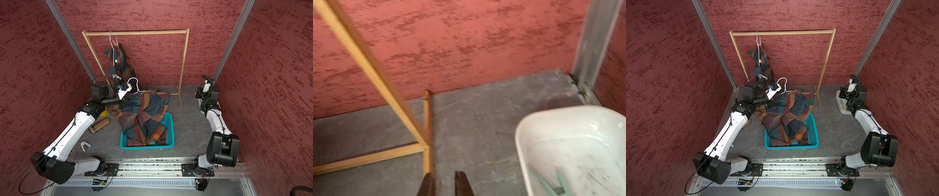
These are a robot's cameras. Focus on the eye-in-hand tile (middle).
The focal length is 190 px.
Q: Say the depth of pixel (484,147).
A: 39.3 centimetres or so.
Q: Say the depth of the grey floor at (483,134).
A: 41.1 centimetres or so.
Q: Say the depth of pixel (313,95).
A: 45.9 centimetres or so.
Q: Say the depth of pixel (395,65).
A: 41.4 centimetres or so.
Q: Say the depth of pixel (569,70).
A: 48.9 centimetres or so.
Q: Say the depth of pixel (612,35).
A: 38.0 centimetres or so.
